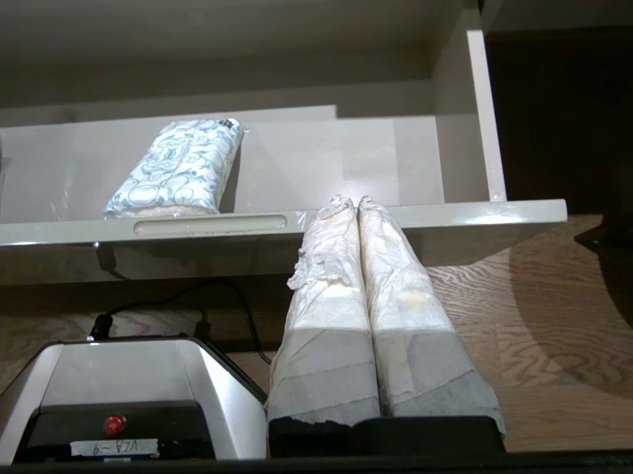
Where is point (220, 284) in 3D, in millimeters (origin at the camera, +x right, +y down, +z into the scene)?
(-207, 102, 918)

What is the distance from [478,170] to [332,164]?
0.666 ft

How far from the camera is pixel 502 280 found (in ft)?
2.898

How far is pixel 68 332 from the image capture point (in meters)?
0.909

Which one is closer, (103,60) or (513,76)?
(103,60)

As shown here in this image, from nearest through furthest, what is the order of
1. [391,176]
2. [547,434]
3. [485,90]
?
[485,90]
[391,176]
[547,434]

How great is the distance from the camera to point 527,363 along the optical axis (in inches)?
33.20

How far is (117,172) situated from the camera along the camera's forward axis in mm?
559

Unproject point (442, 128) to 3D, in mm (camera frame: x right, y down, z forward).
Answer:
(157, -135, 525)

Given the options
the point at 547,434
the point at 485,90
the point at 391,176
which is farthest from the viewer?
the point at 547,434

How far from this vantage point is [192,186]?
1.352 ft

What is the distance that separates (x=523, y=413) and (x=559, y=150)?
576 mm

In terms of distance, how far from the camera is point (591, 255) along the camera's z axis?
2.918 ft

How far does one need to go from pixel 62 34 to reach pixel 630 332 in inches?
43.39

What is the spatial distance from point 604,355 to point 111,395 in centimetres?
91.5

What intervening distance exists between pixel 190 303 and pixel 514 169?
0.773 meters

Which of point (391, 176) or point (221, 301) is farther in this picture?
point (221, 301)

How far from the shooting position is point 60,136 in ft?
1.884

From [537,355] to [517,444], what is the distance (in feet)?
0.583

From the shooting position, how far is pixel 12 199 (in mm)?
556

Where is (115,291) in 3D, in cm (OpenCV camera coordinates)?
(-44.0, 12.0, 92.4)

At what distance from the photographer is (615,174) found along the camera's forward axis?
92.6 cm

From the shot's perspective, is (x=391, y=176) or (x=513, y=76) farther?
(x=513, y=76)
